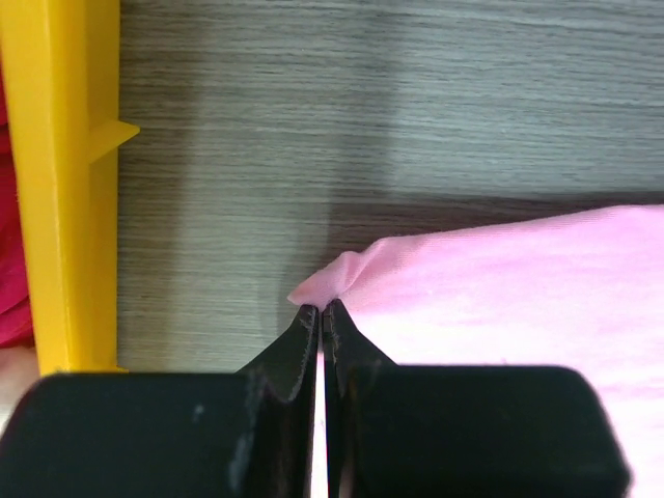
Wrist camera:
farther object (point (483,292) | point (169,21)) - Point (483,292)
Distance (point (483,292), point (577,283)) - 41 millimetres
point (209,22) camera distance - 132 millimetres
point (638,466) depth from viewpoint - 241 millimetres
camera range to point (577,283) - 177 millimetres
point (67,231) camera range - 104 millimetres
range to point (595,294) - 179 millimetres
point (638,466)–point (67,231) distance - 315 millimetres
